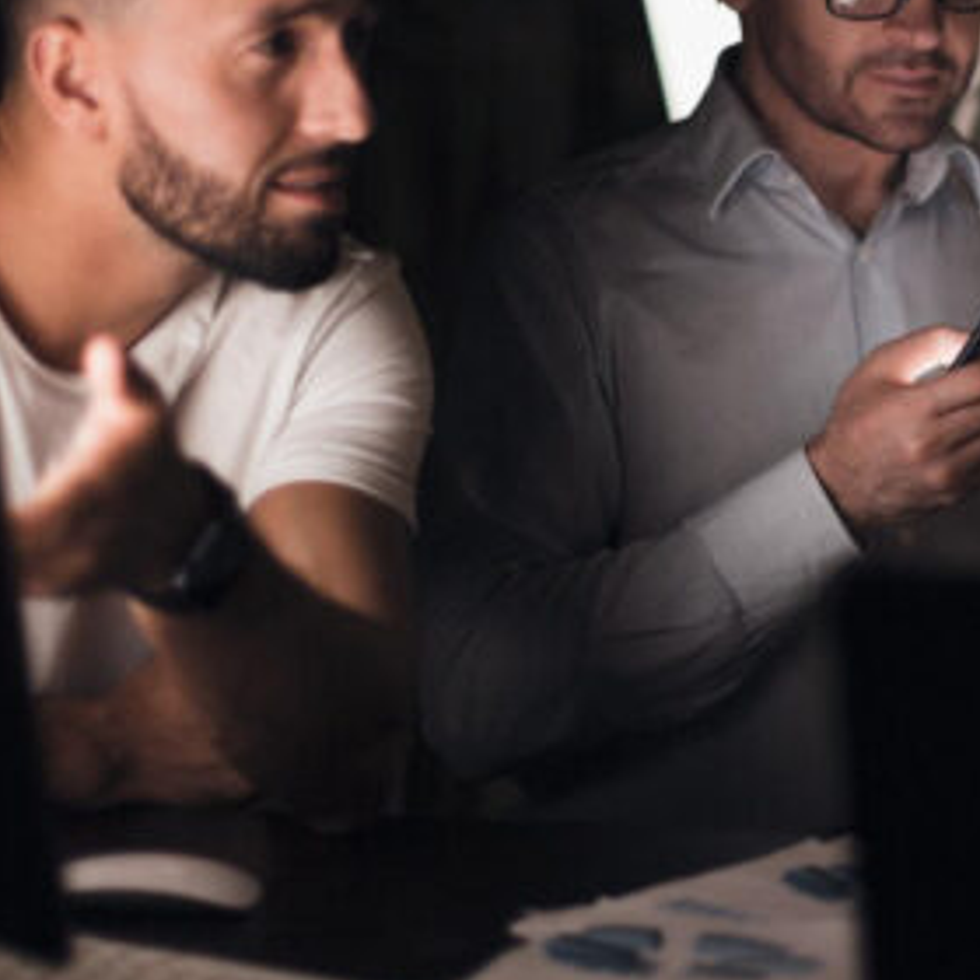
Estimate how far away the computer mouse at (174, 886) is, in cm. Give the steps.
Edge pixels: (60, 882), (264, 885)
True size: about 11.2 cm
Apparent size = sqrt((264 - 60)^2 + (885 - 882)^2) = 204 px
Focal length: about 2840 px
Distance = focal length * true size / apparent size = 2840 * 11.2 / 204 = 155.9 cm
